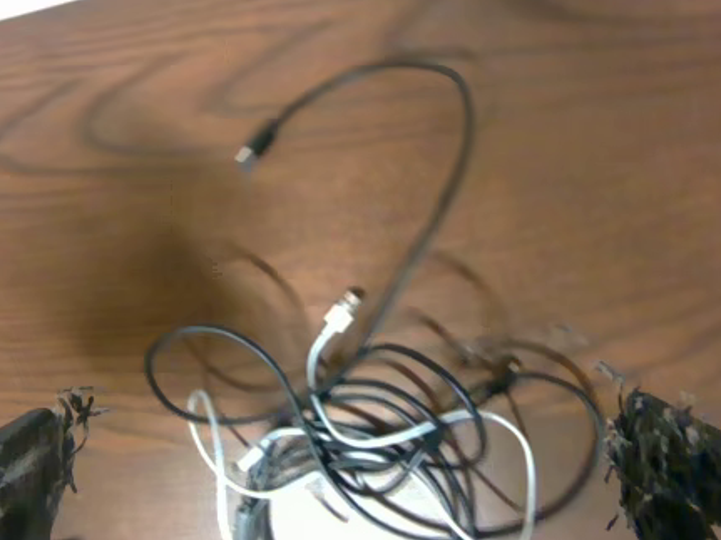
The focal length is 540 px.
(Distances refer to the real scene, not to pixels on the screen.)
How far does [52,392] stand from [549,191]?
387mm

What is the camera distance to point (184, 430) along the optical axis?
388 millimetres

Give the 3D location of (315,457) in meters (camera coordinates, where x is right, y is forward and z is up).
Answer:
(-0.030, 0.360, -0.123)

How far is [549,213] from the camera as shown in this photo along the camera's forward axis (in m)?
0.354

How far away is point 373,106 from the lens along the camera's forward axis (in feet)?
1.207

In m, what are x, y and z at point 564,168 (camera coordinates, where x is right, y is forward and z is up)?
(0.130, 0.353, 0.065)

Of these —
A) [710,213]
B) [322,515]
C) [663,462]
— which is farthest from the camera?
[322,515]

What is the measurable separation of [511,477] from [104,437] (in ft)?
0.953

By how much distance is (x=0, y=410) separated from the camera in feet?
1.335

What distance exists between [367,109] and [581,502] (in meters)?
0.289

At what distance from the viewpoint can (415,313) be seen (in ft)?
1.201

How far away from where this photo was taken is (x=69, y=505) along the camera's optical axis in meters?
0.400

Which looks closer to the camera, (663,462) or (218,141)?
(663,462)

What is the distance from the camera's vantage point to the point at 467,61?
0.360m

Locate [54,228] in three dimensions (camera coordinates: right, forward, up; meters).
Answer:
(-0.235, 0.400, 0.032)

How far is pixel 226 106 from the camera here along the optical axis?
38.1 centimetres

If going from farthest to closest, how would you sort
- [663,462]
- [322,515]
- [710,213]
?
[322,515]
[710,213]
[663,462]

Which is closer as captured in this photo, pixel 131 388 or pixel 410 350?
pixel 410 350

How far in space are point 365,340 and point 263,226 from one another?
0.348 feet

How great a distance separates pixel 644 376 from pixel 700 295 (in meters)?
0.060

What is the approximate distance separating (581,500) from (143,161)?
377 mm

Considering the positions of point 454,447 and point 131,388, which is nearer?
point 454,447

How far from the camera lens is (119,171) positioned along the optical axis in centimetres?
39.2
